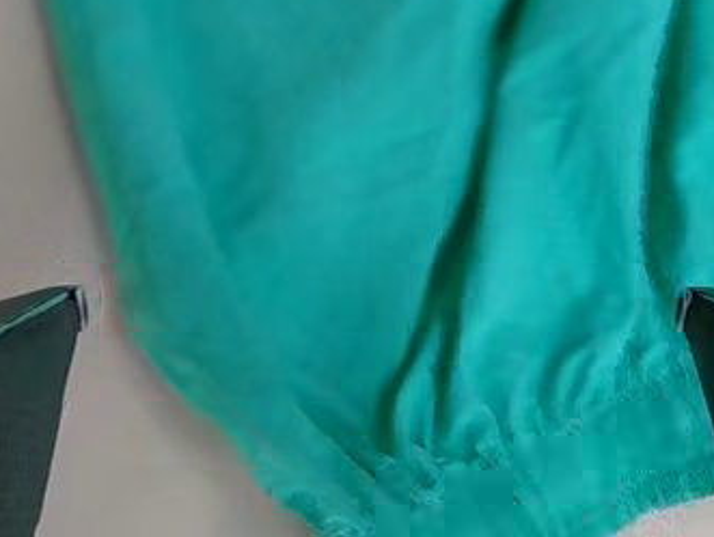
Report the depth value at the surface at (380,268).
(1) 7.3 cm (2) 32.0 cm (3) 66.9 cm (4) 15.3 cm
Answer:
4
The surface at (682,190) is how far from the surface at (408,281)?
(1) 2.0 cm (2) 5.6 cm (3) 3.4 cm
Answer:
2
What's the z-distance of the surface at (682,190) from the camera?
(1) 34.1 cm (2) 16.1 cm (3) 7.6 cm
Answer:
2
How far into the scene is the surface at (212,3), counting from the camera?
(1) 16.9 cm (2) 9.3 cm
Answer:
1
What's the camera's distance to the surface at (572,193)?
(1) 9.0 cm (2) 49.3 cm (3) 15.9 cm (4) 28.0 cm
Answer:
3
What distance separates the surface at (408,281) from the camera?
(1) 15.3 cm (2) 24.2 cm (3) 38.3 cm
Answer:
1
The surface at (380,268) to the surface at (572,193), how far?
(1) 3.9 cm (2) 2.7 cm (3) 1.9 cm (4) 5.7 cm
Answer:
1
